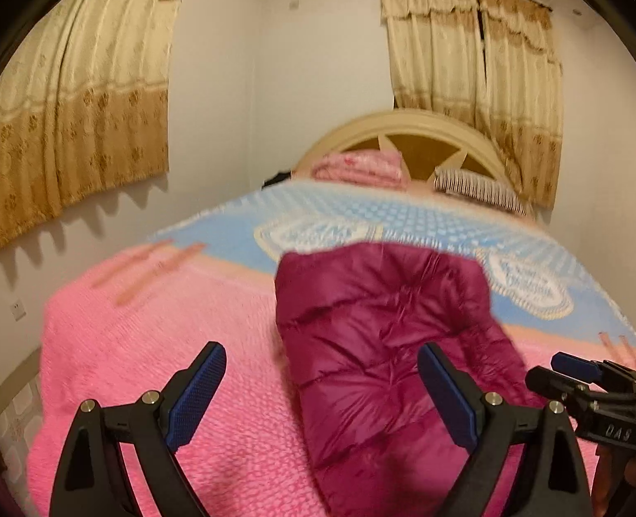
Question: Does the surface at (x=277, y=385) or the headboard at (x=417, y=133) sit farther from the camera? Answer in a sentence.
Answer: Out of the surface at (x=277, y=385) and the headboard at (x=417, y=133), the one further from the camera is the headboard at (x=417, y=133).

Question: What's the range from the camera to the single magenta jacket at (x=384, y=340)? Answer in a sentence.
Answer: Looking through the camera, the single magenta jacket at (x=384, y=340) is about 19.3 centimeters away.

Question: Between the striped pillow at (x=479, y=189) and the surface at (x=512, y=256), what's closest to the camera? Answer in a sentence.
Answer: For the striped pillow at (x=479, y=189) versus the surface at (x=512, y=256), closer to the camera is the surface at (x=512, y=256).

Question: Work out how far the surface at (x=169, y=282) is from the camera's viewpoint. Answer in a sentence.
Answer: The surface at (x=169, y=282) lies at roughly 40.8 centimeters from the camera.

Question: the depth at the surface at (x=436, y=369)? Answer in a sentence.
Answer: The surface at (x=436, y=369) lies at roughly 8.2 centimeters from the camera.

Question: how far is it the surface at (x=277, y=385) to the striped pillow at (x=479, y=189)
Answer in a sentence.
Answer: Between the surface at (x=277, y=385) and the striped pillow at (x=479, y=189), the distance is 154.0 centimeters.

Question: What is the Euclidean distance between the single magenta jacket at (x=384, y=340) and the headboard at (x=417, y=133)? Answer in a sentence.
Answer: The distance of the single magenta jacket at (x=384, y=340) from the headboard at (x=417, y=133) is about 177.2 centimeters.

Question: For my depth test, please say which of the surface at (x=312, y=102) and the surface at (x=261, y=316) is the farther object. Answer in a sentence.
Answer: Between the surface at (x=312, y=102) and the surface at (x=261, y=316), the one lying at greater depth is the surface at (x=312, y=102).

